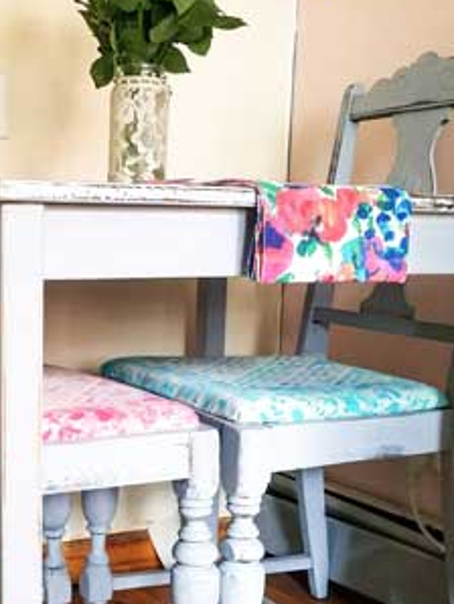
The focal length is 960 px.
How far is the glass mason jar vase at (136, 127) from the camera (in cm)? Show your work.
Edges: (142, 71), (140, 184)
Real size ≈ 16.9 cm
Apparent size = √((142 − 140)² + (184 − 71)²) = 113 px
Distance from the camera = focal length × real size ÷ apparent size = 960 × 16.9 ÷ 113 = 143.6 cm
